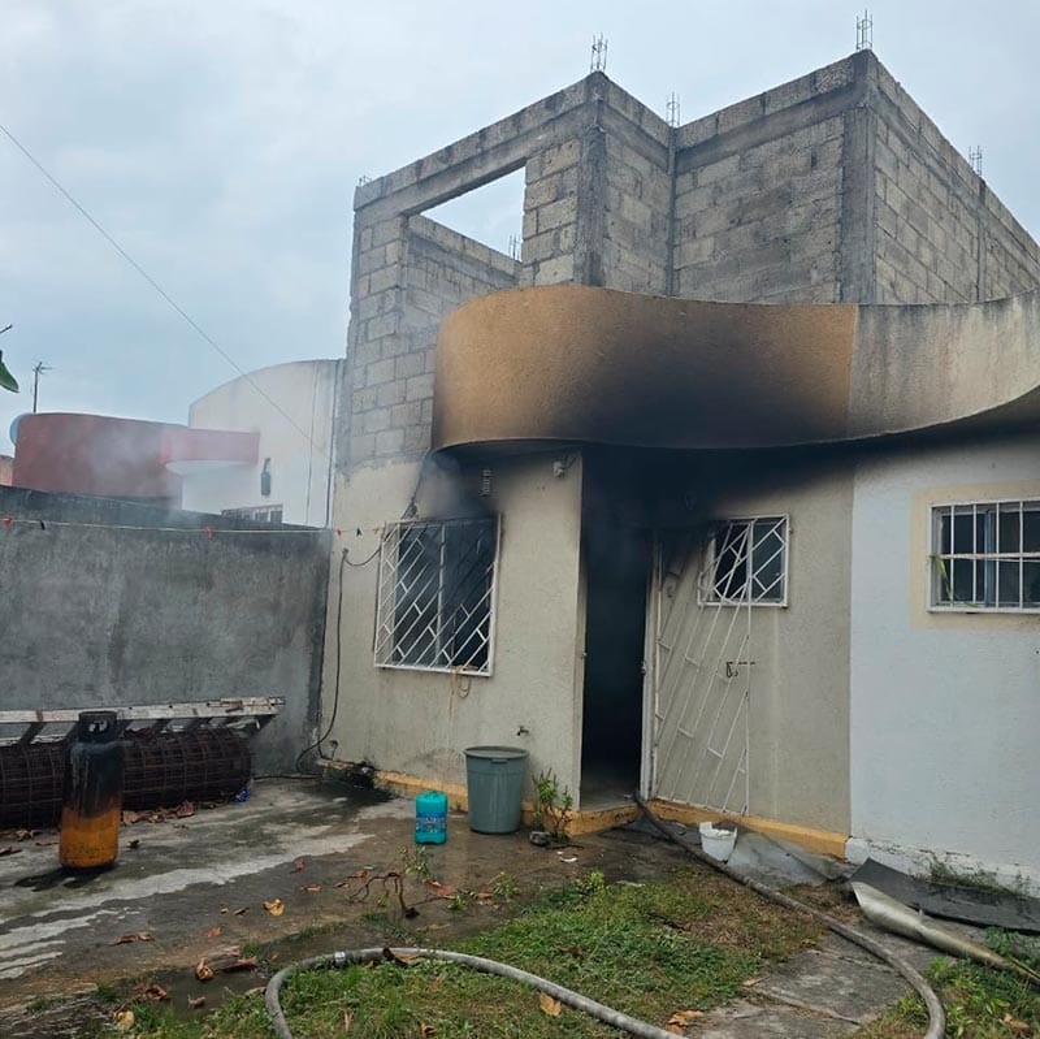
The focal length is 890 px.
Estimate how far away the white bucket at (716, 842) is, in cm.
654.7
